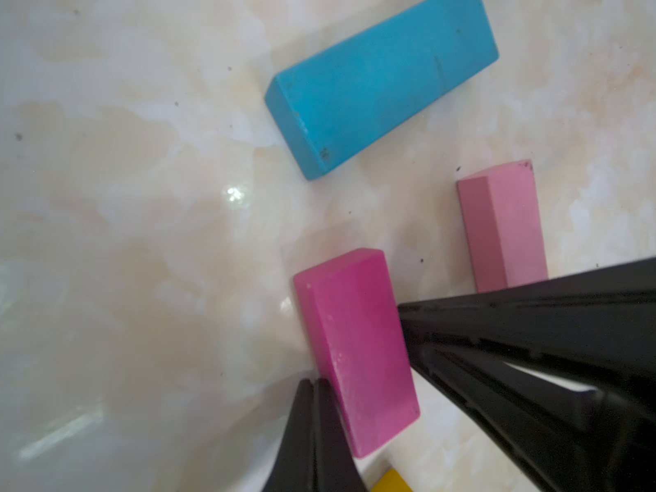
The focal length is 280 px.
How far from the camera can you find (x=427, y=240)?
117 mm

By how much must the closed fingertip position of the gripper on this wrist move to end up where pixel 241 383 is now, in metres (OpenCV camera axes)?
(-0.024, -0.007, -0.007)

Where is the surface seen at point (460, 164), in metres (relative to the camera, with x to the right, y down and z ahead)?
(0.058, -0.033, 0.123)

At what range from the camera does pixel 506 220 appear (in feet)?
0.373

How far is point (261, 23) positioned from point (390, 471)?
162 mm

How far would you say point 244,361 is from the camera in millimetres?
89

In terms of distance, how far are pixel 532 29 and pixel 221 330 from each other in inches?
7.53

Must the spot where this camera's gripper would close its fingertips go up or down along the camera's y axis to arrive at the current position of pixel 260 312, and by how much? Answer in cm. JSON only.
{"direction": "up", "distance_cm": 2.8}

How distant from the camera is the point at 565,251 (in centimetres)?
16.1

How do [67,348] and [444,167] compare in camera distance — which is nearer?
[67,348]

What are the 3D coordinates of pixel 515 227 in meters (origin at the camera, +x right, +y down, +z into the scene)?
(0.077, -0.007, 0.116)

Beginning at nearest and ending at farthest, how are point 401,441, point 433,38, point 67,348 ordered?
point 67,348
point 433,38
point 401,441

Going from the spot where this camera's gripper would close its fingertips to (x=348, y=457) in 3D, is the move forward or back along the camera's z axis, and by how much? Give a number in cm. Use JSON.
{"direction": "back", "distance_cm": 3.1}

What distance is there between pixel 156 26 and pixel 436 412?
167 millimetres

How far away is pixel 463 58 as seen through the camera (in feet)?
0.331

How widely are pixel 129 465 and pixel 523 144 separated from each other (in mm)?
197

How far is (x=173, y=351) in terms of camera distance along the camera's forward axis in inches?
3.16

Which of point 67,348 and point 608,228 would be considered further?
point 608,228

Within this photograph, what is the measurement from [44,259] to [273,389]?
73 millimetres

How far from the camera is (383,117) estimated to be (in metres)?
0.088

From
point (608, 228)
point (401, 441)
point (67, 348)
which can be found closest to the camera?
point (67, 348)

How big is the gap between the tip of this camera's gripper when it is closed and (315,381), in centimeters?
0.5

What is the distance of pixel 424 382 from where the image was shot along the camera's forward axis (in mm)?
122

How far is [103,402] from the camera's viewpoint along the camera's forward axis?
0.074m

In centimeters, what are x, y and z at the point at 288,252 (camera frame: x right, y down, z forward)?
(-1.4, 0.2, 9.3)

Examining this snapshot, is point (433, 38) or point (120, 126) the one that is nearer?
point (120, 126)

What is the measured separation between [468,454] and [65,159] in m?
0.189
